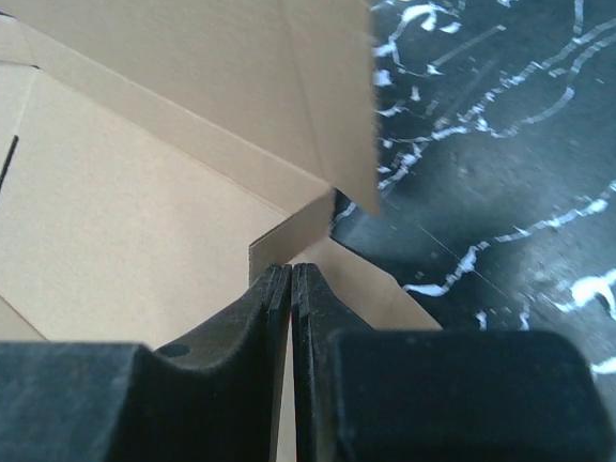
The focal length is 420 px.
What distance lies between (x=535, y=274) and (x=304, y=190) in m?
0.090

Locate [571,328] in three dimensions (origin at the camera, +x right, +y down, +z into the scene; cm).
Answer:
(8.8, 3.3, 13.9)

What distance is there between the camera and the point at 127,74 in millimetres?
186

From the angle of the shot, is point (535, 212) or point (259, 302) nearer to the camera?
point (259, 302)

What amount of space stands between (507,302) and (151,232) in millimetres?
160

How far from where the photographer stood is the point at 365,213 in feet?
0.544

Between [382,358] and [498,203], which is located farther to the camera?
[498,203]

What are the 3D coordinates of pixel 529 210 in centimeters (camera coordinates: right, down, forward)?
(7.6, -0.7, 14.3)

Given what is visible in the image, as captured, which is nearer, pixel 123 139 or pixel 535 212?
pixel 535 212

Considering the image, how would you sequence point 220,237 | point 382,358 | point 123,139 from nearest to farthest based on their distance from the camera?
point 382,358
point 220,237
point 123,139

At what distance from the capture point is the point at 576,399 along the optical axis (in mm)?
31

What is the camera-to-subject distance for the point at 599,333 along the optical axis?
0.445 ft

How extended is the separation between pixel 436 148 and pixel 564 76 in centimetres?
4.7

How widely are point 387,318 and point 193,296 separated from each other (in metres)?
0.091

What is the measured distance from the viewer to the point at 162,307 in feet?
0.667

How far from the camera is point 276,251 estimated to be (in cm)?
14.5

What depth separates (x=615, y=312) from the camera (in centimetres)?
13.4

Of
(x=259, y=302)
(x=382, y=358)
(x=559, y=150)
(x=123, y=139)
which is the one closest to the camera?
(x=382, y=358)

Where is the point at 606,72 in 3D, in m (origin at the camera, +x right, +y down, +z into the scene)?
(0.098, -0.052, 0.134)

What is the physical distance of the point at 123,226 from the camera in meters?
0.212

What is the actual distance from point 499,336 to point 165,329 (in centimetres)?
19.2

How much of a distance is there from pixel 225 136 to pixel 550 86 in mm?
123

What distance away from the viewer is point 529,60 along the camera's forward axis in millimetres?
143
